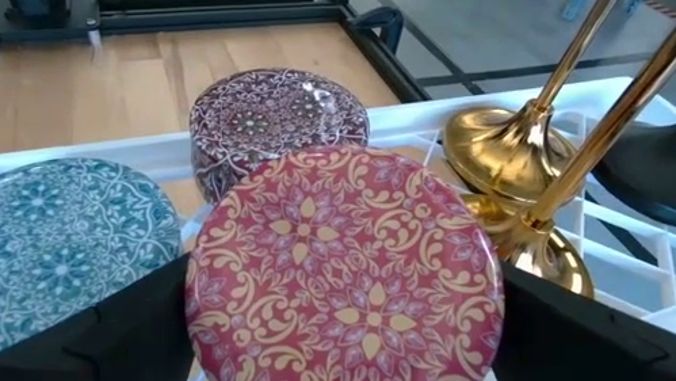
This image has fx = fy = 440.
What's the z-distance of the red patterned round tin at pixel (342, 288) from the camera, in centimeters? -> Estimated at 8.3 centimeters.
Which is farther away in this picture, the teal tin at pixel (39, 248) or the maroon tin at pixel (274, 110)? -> That would be the maroon tin.
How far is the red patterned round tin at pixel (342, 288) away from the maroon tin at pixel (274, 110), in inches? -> Close to 3.2 inches.
